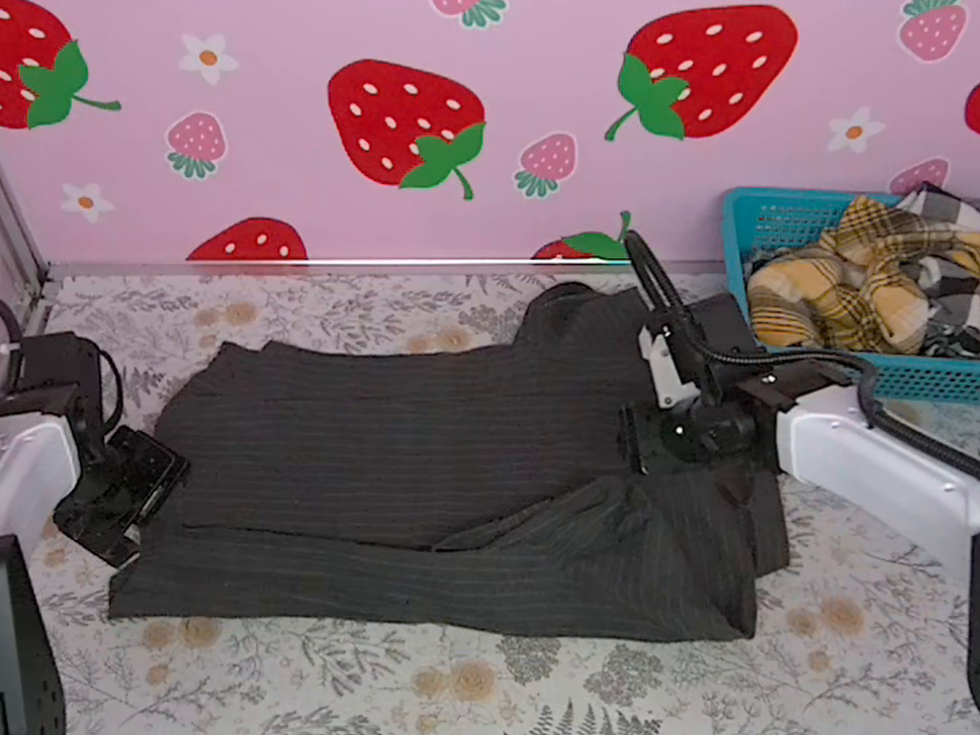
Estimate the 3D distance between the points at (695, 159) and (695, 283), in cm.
16.1
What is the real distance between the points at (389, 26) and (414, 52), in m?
0.041
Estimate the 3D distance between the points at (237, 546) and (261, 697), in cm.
15.5
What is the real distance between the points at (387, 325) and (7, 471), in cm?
62.6
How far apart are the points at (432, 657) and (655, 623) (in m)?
0.208
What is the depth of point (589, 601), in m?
0.916
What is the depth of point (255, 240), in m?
1.250
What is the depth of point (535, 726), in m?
0.878
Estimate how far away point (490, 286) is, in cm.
122.4
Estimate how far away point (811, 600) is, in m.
0.956
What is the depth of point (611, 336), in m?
1.129
